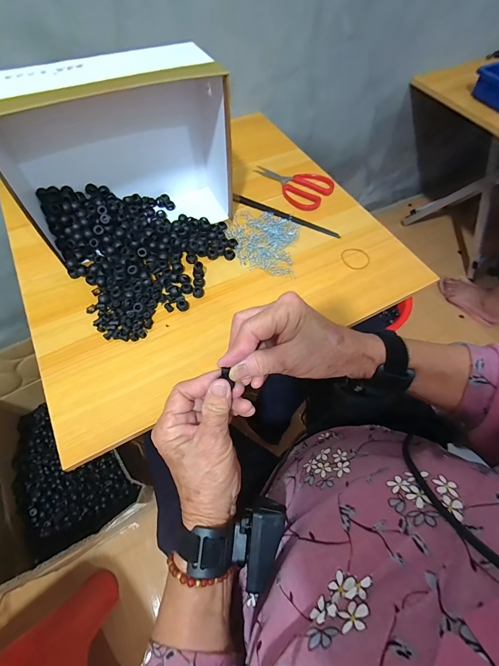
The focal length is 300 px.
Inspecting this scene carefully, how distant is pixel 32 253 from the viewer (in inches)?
19.28

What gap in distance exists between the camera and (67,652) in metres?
0.46

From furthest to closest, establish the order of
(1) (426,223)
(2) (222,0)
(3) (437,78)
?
1. (1) (426,223)
2. (3) (437,78)
3. (2) (222,0)

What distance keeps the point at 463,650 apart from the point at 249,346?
22.4 centimetres

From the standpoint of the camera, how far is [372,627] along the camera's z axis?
0.611 feet

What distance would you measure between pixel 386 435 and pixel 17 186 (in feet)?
2.03

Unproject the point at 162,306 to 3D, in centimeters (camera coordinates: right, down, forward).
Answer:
(-12.9, -4.0, 44.8)

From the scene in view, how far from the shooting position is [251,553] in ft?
0.85

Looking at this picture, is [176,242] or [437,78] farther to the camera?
[437,78]

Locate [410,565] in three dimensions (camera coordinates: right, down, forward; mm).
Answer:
(108, 156, 203)

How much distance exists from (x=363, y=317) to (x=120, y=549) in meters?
0.76

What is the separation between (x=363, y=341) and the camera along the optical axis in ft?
0.92

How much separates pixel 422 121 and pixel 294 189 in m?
0.88

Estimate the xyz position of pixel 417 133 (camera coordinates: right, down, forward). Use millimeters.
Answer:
(635, -755, 1145)

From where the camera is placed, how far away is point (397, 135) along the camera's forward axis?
1.08 metres

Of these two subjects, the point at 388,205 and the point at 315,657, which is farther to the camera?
the point at 388,205

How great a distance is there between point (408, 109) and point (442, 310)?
681 millimetres

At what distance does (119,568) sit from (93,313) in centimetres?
62.7

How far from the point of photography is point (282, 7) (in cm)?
61.4

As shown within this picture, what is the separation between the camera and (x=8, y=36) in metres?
0.47

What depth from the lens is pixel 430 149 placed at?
1140mm

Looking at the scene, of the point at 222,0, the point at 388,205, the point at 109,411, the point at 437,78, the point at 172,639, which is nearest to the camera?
the point at 172,639
